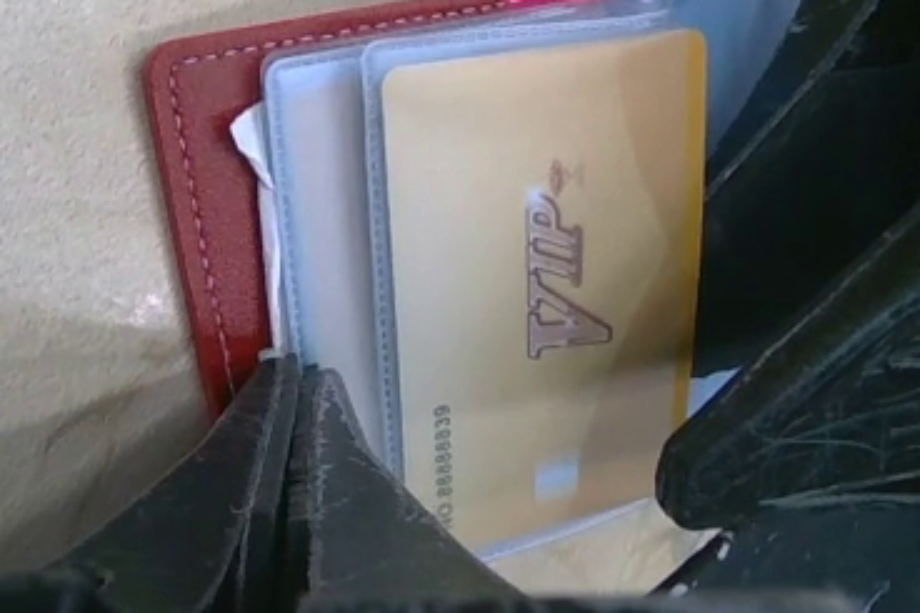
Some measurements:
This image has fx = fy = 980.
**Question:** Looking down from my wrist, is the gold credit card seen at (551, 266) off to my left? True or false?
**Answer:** false

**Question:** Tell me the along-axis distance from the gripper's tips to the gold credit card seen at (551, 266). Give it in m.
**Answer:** 0.018

